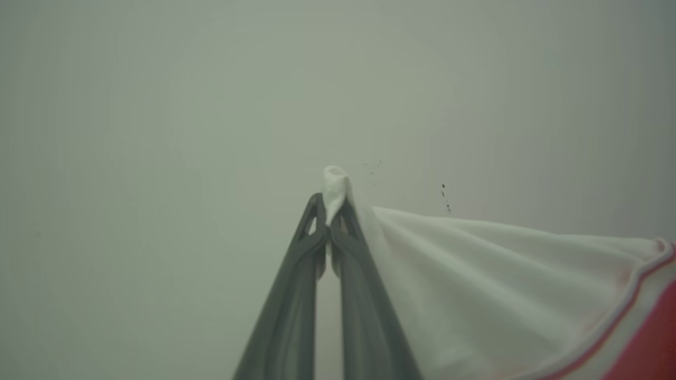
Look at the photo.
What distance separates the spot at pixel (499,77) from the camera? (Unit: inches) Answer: 19.4 in.
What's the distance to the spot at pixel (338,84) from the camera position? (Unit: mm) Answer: 413 mm.
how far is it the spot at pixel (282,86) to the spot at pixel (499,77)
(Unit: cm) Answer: 40.8 cm.
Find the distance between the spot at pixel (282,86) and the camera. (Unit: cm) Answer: 40.3 cm.
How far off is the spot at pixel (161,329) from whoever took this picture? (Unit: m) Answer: 0.327 m.
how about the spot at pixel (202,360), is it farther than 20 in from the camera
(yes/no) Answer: No.
